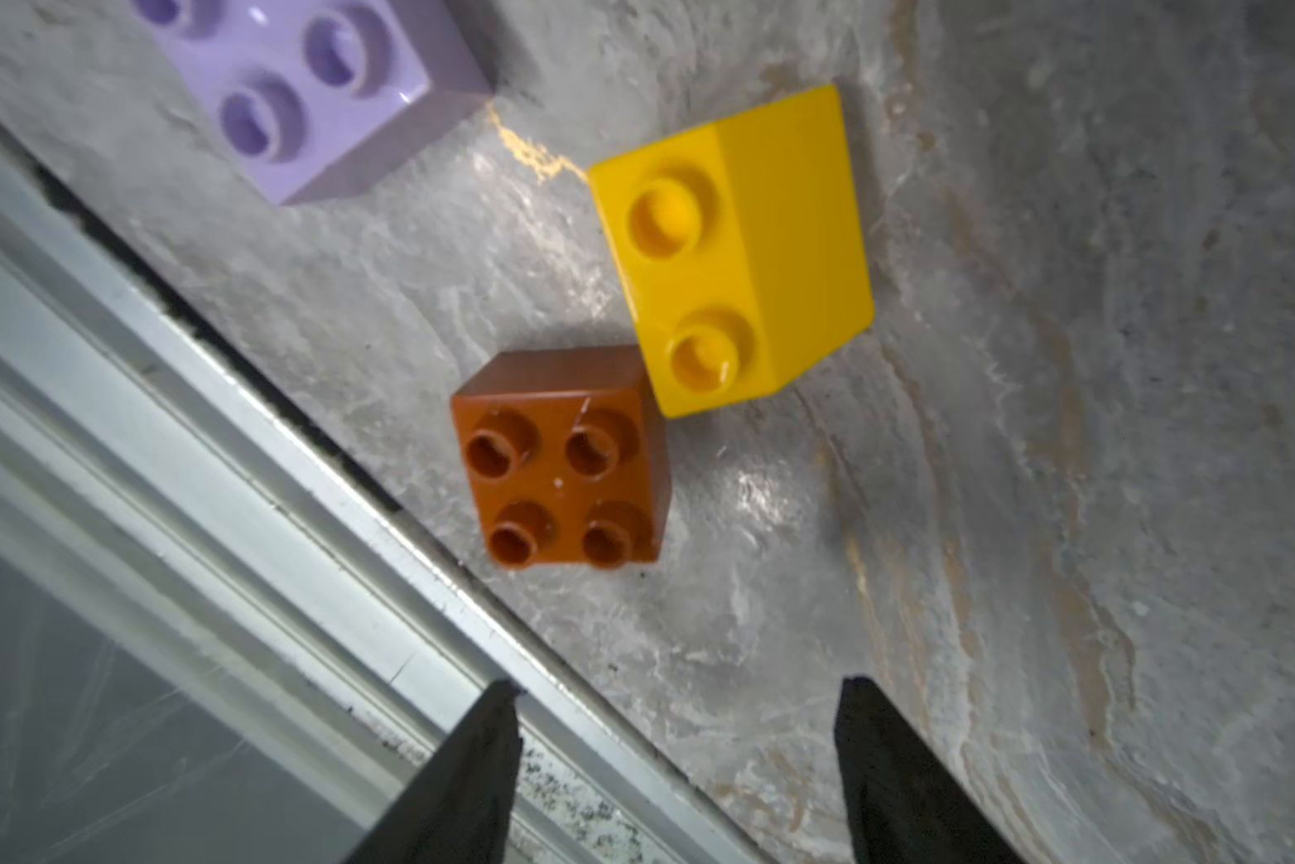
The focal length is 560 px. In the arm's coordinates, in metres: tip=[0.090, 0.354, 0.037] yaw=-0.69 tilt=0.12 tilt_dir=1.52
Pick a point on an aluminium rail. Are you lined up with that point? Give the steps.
Aluminium rail: pixel (240, 461)
Where the gripper would land: (698, 594)
Offset right in the image ≈ -0.099 m
Offset up in the image ≈ 0.026 m
Image right, in the arm's axes = (cos(yaw), sin(yaw)) = (cos(-0.69), sin(-0.69)) = (0.771, -0.637)
Image up, in the arm's axes = (-sin(yaw), cos(yaw)) = (0.637, 0.771)
Move = offset right · image right + offset up · image up = -0.099 · (0.771, -0.637) + 0.026 · (0.637, 0.771) = (-0.060, 0.083) m
Target = tip + move = (0.090, 0.354) + (-0.060, 0.083) = (0.030, 0.437) m
Distance to move = √((-0.060)² + 0.083²) = 0.102 m
Lined up (within 0.02 m)? 0.102 ≥ 0.02, so no
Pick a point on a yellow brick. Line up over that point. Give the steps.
Yellow brick: pixel (738, 253)
Where the gripper would land: (698, 594)
Offset right in the image ≈ 0.006 m
Offset up in the image ≈ 0.073 m
Image right, in the arm's axes = (cos(yaw), sin(yaw)) = (cos(-0.69), sin(-0.69)) = (0.771, -0.637)
Image up, in the arm's axes = (-sin(yaw), cos(yaw)) = (0.637, 0.771)
Move = offset right · image right + offset up · image up = 0.006 · (0.771, -0.637) + 0.073 · (0.637, 0.771) = (0.051, 0.052) m
Target = tip + move = (0.090, 0.354) + (0.051, 0.052) = (0.141, 0.406) m
Distance to move = √(0.051² + 0.052²) = 0.073 m
Already lined up (within 0.02 m)? 0.073 ≥ 0.02, so no
